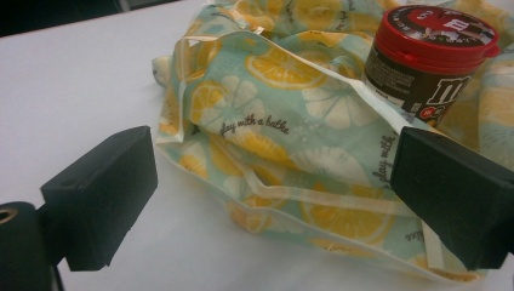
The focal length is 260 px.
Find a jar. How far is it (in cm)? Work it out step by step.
Pixel: (432, 60)
Endpoints: (379, 24), (468, 81)
Apparent size = √((468 − 379)² + (81 − 24)²) = 106 px
Actual size ≈ 6.4 cm
Distance from the camera = focal length × actual size / apparent size = 260 × 6.4 / 106 = 15.7 cm
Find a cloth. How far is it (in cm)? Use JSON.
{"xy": [273, 121], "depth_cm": 13.9}
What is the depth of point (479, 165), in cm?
6.7
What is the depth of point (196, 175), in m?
0.159
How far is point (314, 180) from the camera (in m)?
0.142
